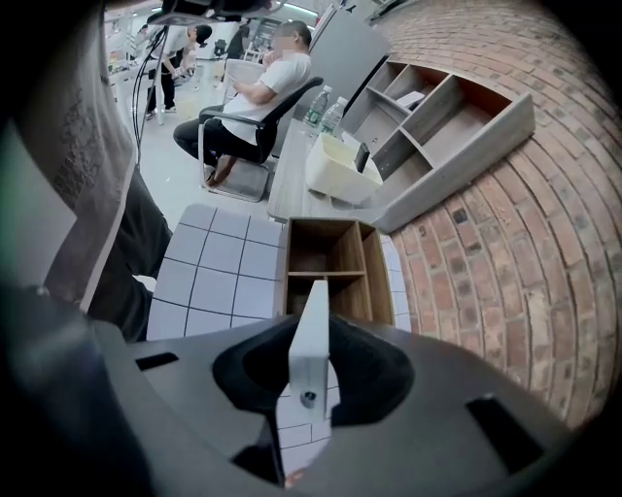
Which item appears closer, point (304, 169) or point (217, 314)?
point (217, 314)

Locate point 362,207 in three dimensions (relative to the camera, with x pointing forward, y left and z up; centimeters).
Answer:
(56.2, -19.4, 14.4)

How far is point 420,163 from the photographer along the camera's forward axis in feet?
1.490

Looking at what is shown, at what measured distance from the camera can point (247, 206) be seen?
46.13 inches

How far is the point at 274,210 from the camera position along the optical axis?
0.364 meters

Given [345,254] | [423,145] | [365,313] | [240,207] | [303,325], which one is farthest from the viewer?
[240,207]

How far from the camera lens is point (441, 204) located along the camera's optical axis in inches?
14.61

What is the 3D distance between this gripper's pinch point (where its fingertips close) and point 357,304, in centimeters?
14.0

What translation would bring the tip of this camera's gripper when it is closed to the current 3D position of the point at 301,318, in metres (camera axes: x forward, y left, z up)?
(-0.011, 0.002, 0.001)

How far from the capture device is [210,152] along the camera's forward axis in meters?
0.910

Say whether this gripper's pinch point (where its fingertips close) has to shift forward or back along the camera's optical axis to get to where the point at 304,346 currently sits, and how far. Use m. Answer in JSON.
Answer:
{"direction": "back", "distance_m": 0.038}

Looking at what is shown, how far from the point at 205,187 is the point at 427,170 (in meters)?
1.470

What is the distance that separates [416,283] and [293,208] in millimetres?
457

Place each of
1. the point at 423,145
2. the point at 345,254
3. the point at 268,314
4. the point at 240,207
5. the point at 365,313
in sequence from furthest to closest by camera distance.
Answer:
1. the point at 240,207
2. the point at 423,145
3. the point at 345,254
4. the point at 268,314
5. the point at 365,313

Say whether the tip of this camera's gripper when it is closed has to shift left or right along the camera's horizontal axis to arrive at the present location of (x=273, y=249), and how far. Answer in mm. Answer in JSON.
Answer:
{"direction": "left", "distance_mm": 74}

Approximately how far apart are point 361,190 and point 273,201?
0.269 metres

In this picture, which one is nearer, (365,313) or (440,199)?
(365,313)

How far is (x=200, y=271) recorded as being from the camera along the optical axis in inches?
8.37

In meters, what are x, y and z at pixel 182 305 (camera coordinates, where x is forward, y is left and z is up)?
(0.178, 0.211, -0.099)

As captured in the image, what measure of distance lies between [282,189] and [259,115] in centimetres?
62.6

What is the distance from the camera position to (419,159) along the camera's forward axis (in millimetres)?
457

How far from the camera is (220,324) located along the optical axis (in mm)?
195

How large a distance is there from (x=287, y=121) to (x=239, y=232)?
4.467ft

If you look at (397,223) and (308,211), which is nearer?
(308,211)

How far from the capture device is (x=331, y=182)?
0.409 metres

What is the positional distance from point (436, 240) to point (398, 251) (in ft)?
0.498

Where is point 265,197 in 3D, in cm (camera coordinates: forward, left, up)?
(129.0, 44.7, 42.3)
